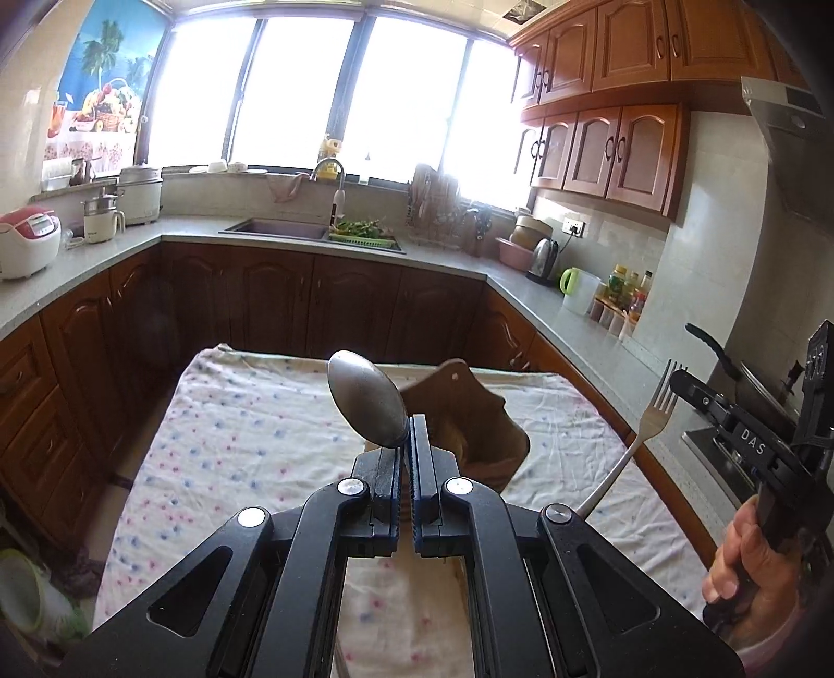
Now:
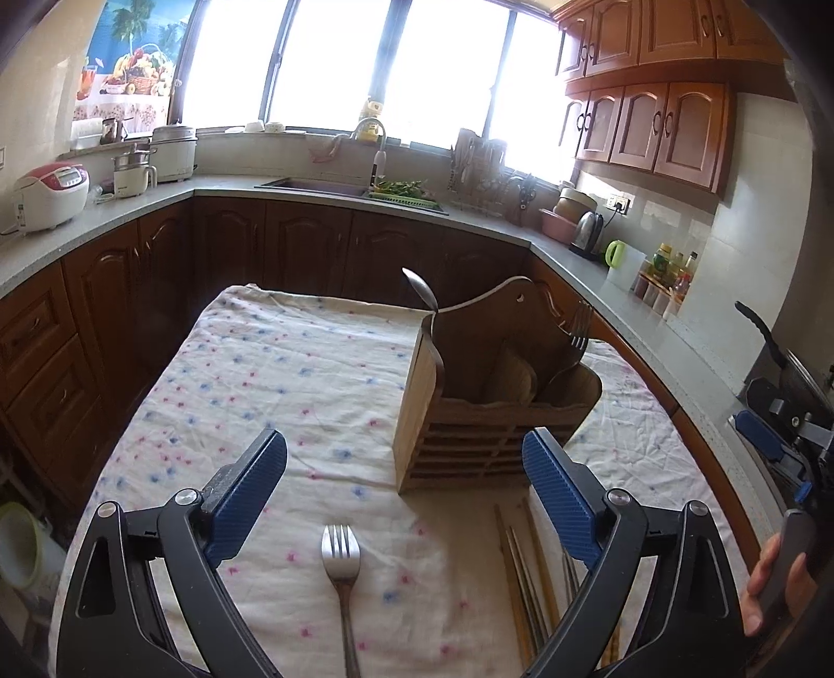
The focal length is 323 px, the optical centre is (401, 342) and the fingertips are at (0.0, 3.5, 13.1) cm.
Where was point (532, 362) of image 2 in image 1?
[466, 430]
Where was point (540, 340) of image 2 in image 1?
[475, 407]
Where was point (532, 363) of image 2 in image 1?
[465, 432]
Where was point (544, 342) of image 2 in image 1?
[479, 408]
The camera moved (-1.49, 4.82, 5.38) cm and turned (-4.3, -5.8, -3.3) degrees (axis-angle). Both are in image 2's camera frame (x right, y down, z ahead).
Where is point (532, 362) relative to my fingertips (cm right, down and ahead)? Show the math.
Same point in image 1: (466, 430)
Lens distortion: too large to triangulate
Depth ≈ 26.2 cm
Right of the camera ≈ 11.4 cm
Down from the camera ≈ 1.7 cm
Offset = (right, down, depth) − fingertips = (11.4, 1.7, 26.2) − (0.0, 3.5, 13.1) = (11.4, -1.8, 13.1) cm
Would the fingertips close on that exact spot? no
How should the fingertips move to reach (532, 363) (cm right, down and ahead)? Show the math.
Same point in image 1: (465, 432)
Lens distortion: too large to triangulate
Depth ≈ 26.3 cm
Right of the camera ≈ 11.4 cm
Down from the camera ≈ 1.8 cm
Offset = (right, down, depth) − fingertips = (11.4, 1.8, 26.3) − (0.0, 3.5, 13.1) = (11.4, -1.7, 13.2) cm
Would the fingertips close on that exact spot? no
